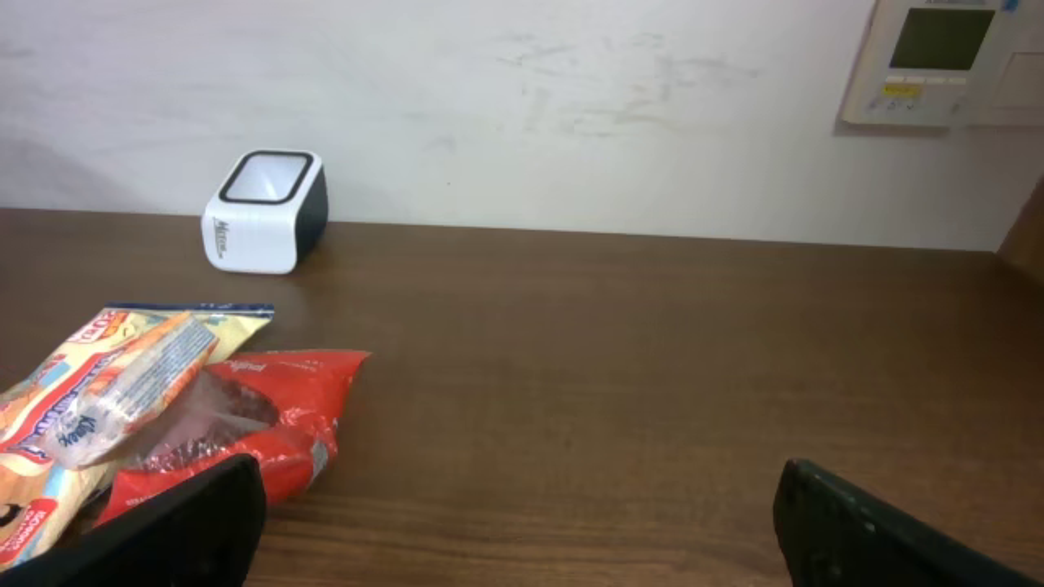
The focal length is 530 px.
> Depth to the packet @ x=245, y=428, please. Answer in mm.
Maybe 274 millimeters.
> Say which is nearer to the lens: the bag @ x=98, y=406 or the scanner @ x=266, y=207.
The bag, it seems.
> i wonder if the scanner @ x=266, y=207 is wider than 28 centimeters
nope
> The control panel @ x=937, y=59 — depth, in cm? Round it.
About 55 centimeters.
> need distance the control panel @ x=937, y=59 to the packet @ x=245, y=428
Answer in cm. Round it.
Looks like 71 centimeters.
